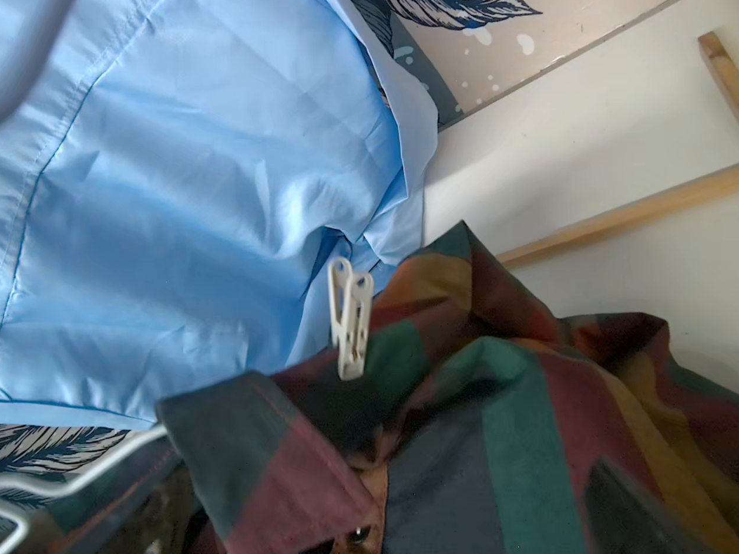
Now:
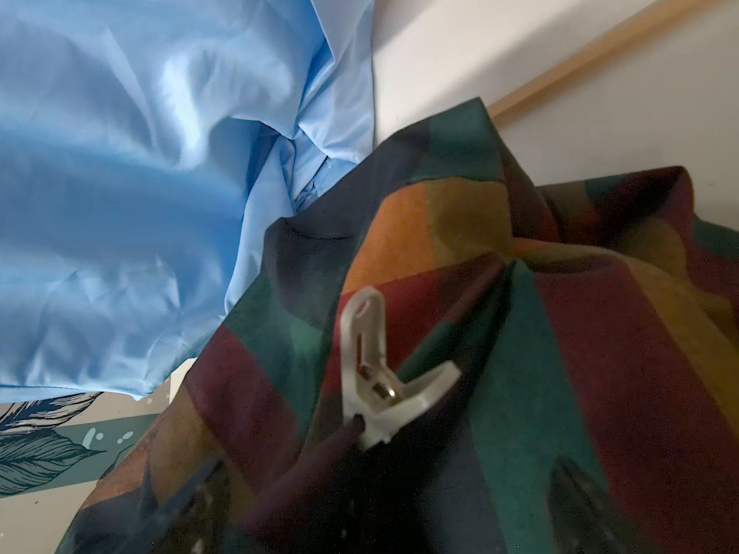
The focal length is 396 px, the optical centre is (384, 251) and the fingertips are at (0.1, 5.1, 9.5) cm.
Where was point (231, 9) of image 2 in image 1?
[347, 158]
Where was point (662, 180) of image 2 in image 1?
[647, 326]
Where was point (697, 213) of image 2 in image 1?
[672, 355]
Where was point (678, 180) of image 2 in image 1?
[661, 329]
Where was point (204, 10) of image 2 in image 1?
[329, 157]
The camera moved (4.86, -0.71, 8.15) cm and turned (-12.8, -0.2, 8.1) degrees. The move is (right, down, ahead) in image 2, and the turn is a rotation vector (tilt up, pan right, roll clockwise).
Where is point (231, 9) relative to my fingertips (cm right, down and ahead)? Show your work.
Same point in image 1: (347, 158)
Lens distortion: small
Corrected for the turn = (347, 158) rotated by (12.8, 0.2, -8.1) degrees = (325, 65)
Shift in x = 325 - 231 = 94 px
Pixels from centre = 325 - 384 = -59 px
Depth = (focal length * move right - pixels from centre * move ahead) / shift = (396 * 4.86 - (-59) * 8.15) / 94 = (1924.56 - (-480.85)) / 94 = 2405.41 / 94 = 25.6 cm
Right of the camera ~ -9.9 cm
Down from the camera ~ -14.7 cm
From the fingertips = (right, down, depth) - fingertips = (-9.9, -14.7, 25.6) - (0.1, 5.1, 9.5) = (-10.0, -19.8, 16.1) cm
If I closed now, would that point be between the fingertips? no
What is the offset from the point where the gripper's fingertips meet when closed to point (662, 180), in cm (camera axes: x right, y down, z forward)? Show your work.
Same point in image 1: (647, 326)
Lens distortion: small, but non-square pixels can throw off triangulation
Estimated depth ~ 21.6 cm
Right of the camera ~ 15.2 cm
Down from the camera ~ -3.6 cm
From the fingertips = (right, down, depth) - fingertips = (15.2, -3.6, 21.6) - (0.1, 5.1, 9.5) = (15.1, -8.7, 12.1) cm
If I closed now, would that point be between the fingertips? no
